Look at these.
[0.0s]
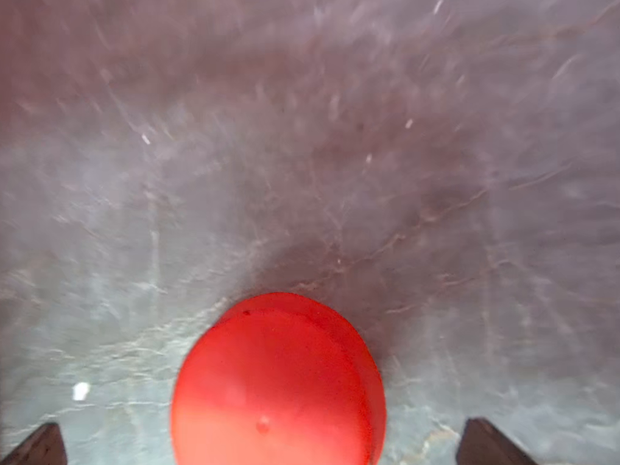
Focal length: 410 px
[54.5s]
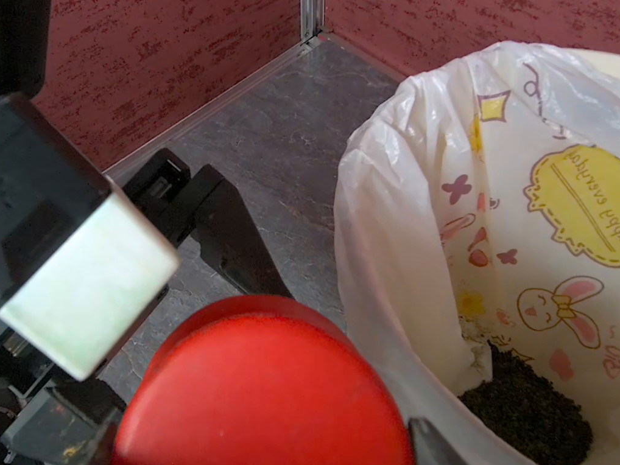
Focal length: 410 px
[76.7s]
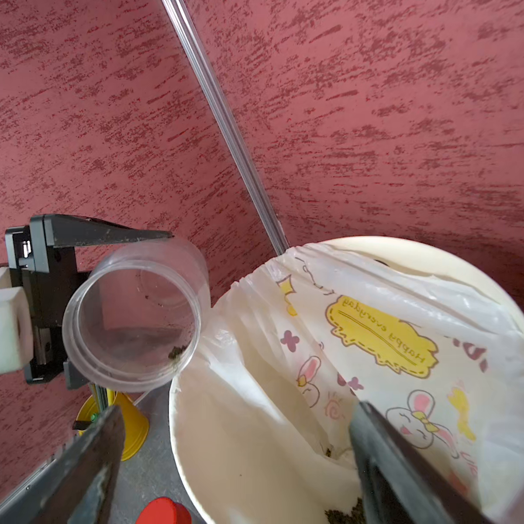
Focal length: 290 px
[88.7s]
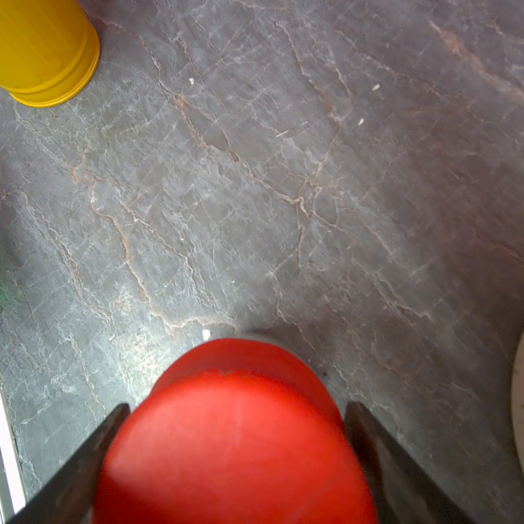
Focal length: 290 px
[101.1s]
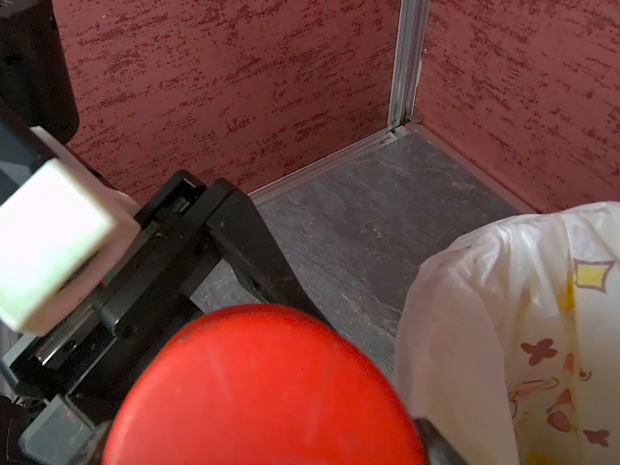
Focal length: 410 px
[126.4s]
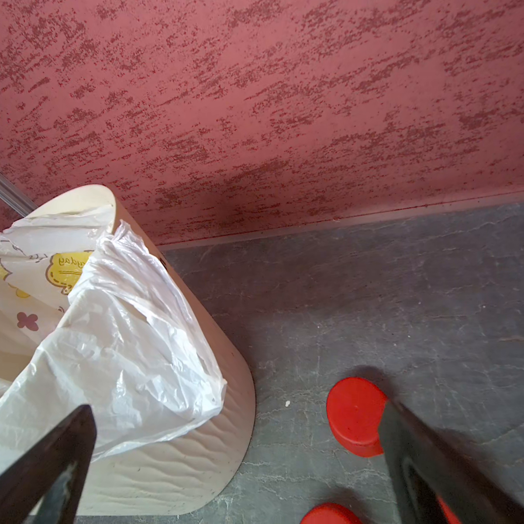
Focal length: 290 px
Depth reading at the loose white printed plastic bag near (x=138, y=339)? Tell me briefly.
18.6 centimetres.
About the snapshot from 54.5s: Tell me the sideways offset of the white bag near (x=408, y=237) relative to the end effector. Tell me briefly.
Estimate: 9.0 centimetres right.
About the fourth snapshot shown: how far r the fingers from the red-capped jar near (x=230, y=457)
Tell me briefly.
Around 3.1 centimetres to the red-capped jar near (x=230, y=457).
